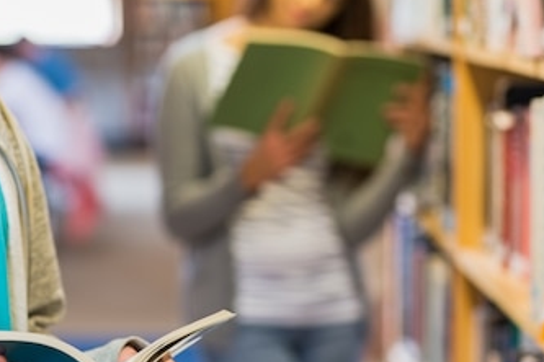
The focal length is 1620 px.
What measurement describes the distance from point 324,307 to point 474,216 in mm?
396

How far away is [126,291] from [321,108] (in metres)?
5.69

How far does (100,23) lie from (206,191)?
14.9 m

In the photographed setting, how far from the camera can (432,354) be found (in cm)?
401

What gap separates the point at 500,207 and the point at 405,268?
1238 mm

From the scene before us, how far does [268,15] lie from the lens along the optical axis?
3.76m

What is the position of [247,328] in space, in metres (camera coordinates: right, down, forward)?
(-0.05, 0.33, 3.58)

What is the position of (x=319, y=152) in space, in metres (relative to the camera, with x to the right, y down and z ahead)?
(0.11, -0.07, 3.71)

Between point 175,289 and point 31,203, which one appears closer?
point 31,203

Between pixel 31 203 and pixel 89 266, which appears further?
pixel 89 266

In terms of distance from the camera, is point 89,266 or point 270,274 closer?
point 270,274

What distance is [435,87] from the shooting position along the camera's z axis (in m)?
3.88

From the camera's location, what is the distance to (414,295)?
4.33m

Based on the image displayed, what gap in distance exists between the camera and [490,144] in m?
3.40

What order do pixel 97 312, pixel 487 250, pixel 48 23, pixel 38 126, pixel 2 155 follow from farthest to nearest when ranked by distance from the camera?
pixel 48 23
pixel 38 126
pixel 97 312
pixel 487 250
pixel 2 155

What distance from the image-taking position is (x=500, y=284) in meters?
3.05

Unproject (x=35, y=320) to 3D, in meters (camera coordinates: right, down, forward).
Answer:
(-0.30, 0.17, 2.02)

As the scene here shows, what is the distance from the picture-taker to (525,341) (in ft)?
10.3

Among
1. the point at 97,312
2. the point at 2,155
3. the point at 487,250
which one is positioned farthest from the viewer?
the point at 97,312

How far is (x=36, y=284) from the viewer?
2038 millimetres

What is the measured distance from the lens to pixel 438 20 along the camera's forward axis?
380 cm

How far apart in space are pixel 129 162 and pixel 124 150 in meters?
1.23

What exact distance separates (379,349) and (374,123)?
1.89 meters
